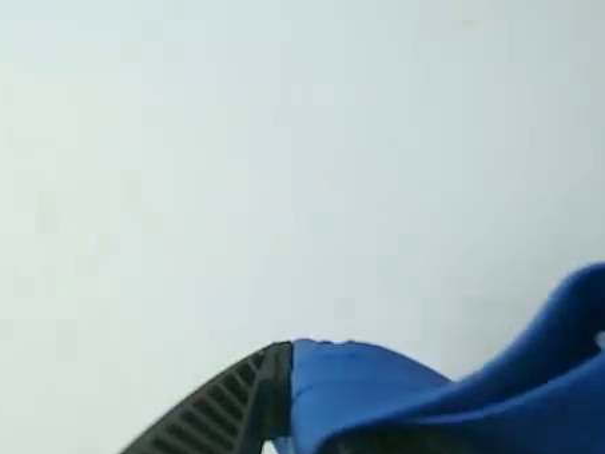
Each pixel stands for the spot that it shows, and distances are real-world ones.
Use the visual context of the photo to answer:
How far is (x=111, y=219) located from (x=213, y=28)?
0.150m

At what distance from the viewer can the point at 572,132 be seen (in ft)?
1.489

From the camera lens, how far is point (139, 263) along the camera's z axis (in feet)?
1.466

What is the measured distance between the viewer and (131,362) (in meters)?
0.465

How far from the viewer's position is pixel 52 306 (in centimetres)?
44.8

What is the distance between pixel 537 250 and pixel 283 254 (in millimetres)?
204

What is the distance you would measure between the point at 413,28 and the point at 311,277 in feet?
0.639

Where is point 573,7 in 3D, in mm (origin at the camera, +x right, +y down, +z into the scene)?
(193, -156, 429)

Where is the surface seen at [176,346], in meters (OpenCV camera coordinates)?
(-0.097, 0.092, 0.465)

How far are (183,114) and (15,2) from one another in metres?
0.121

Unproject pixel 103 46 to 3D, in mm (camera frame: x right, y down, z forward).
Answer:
(-130, -118, 409)

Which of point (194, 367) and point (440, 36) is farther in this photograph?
point (194, 367)

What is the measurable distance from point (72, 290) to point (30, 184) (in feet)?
0.263

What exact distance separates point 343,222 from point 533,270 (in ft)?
0.534

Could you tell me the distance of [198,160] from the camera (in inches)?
17.07

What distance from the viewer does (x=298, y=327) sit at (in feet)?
1.555

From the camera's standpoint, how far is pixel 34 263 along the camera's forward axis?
43.9cm

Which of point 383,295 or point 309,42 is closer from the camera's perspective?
point 309,42

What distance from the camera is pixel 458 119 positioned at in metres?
0.445

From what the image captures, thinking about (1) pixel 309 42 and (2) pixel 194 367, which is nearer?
(1) pixel 309 42

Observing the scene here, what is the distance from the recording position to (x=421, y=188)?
0.456m
